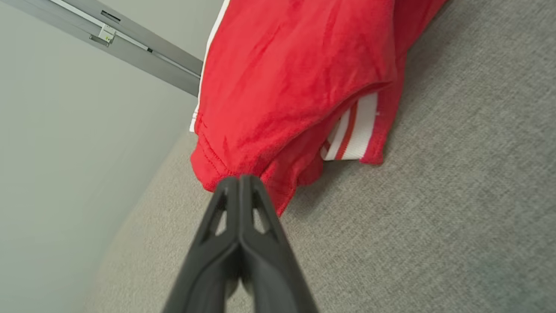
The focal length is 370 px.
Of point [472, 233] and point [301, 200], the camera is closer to point [472, 233].
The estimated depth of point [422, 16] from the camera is 18.4 cm.
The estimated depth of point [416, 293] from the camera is 15.4 cm.
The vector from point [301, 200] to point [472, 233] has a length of 8.6 cm.
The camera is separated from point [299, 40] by 16.8 cm.
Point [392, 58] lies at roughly 16.3 cm from the camera.
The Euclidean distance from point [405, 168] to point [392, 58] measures 4.8 cm.
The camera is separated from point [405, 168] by 17.4 cm.
